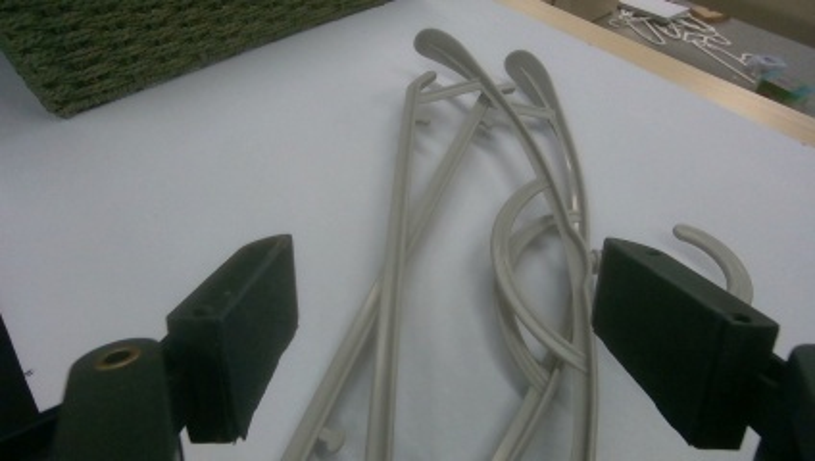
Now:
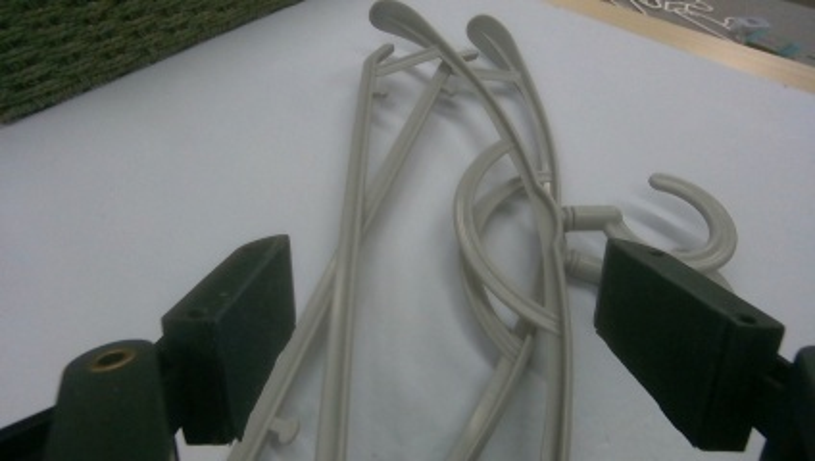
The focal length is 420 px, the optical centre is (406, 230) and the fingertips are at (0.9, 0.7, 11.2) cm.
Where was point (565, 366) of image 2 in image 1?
[590, 402]
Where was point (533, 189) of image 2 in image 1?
[564, 227]
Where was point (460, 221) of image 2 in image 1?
[496, 250]
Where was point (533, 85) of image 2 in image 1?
[565, 124]
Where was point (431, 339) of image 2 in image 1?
[465, 363]
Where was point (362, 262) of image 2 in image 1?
[406, 281]
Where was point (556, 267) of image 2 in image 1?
[584, 306]
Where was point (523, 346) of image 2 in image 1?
[551, 379]
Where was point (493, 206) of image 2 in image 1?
[526, 240]
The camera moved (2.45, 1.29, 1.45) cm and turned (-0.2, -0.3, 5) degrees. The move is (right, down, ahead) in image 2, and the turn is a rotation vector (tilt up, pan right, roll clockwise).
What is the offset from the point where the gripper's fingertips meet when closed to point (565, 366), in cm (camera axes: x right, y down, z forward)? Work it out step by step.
Same point in image 1: (590, 402)
Lens distortion: small
Without the rotation = (590, 402) rotated by (0.2, 0.3, -5) degrees = (607, 384)
Shift in x = 607 - 565 = 42 px
Pixels from centre = 607 - 406 = 201 px
Depth = (focal length * move right - pixels from centre * move ahead) / shift = (420 * 2.45 - 201 * 1.45) / 42 = (1029 - 291.45) / 42 = 737.55 / 42 = 17.6 cm
Right of the camera = (x - centre x) * depth / focal length = (565 - 406) * 17.6 / 420 = 6.7 cm
Down from the camera = (y - centre y) * depth / focal length = (366 - 230) * 17.6 / 420 = 5.7 cm
From the fingertips = (right, down, depth) - fingertips = (6.7, 5.7, 17.6) - (0.9, 0.7, 11.2) = (5.8, 5.0, 6.4) cm
Between the fingers? no
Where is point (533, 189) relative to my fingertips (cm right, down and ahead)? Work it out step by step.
Same point in image 1: (564, 227)
Lens distortion: small
Without the rotation = (564, 227) rotated by (0.2, 0.3, -5) degrees = (566, 212)
Shift in x = 566 - 533 = 33 px
Pixels from centre = 566 - 406 = 160 px
Depth = (focal length * move right - pixels from centre * move ahead) / shift = (420 * 2.45 - 160 * 1.45) / 33 = (1029 - 232) / 33 = 797 / 33 = 24.2 cm
Right of the camera = (x - centre x) * depth / focal length = (533 - 406) * 24.2 / 420 = 7.3 cm
Down from the camera = (y - centre y) * depth / focal length = (189 - 230) * 24.2 / 420 = -2.4 cm
From the fingertips = (right, down, depth) - fingertips = (7.3, -2.4, 24.2) - (0.9, 0.7, 11.2) = (6.4, -3.1, 13.0) cm
Between the fingers? no
